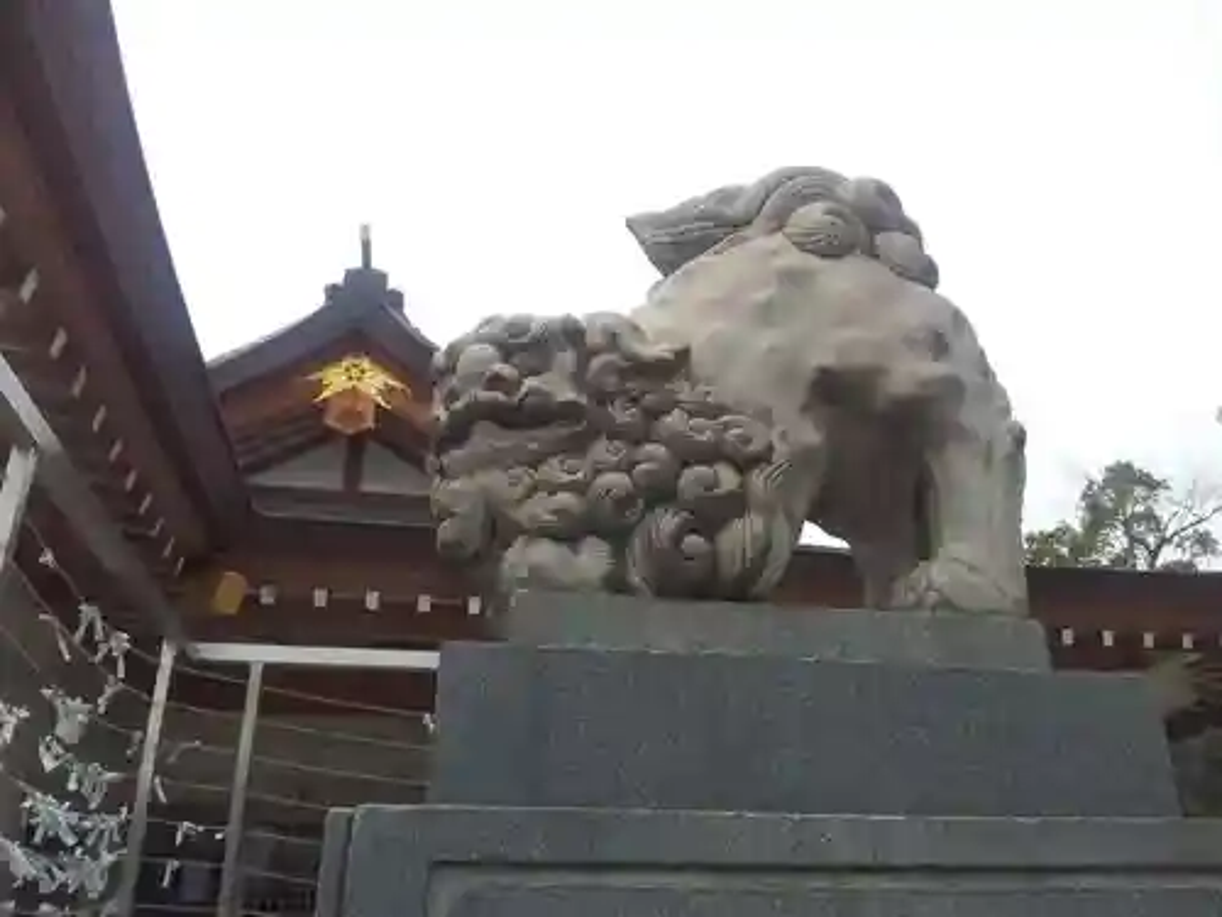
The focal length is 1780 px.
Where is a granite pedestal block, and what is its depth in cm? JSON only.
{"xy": [795, 739], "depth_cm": 306.9}
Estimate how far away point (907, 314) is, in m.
3.563
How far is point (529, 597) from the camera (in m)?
3.191
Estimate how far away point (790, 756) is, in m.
3.054
